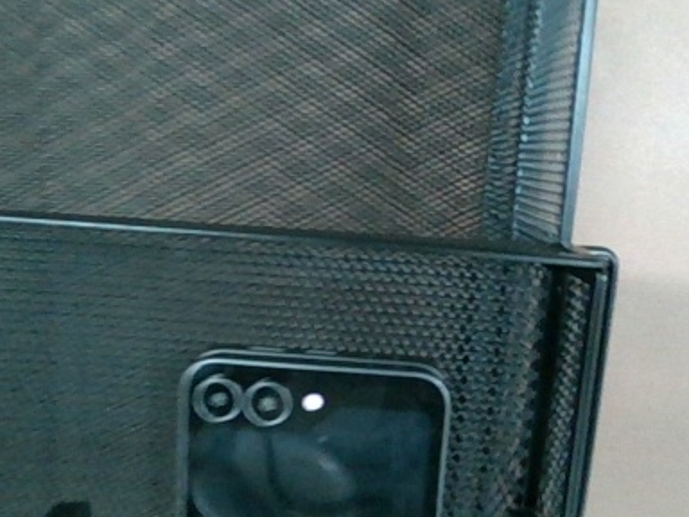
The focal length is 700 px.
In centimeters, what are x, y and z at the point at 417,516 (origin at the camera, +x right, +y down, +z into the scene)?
(2.0, 7.0, 18.6)

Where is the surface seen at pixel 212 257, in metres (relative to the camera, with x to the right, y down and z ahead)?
(-0.059, 0.000, 0.312)

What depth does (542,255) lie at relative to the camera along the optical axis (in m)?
0.172

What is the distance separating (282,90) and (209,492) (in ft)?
0.601

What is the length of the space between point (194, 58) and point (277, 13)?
41 mm

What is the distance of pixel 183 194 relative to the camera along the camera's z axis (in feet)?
1.040

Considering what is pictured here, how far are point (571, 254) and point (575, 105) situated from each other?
1.69 inches

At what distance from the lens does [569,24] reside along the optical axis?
0.198m

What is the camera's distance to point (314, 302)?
1.030 ft

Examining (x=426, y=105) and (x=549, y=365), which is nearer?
(x=549, y=365)

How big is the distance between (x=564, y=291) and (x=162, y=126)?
7.91 inches

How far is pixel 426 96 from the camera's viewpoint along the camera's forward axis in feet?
1.012

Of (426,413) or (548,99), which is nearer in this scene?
(426,413)

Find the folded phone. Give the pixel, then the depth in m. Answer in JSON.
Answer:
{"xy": [313, 501], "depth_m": 0.187}

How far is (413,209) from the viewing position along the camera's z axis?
0.316m

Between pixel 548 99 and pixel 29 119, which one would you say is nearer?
pixel 548 99

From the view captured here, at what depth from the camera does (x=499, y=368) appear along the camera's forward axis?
0.245m

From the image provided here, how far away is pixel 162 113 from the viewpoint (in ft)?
1.020
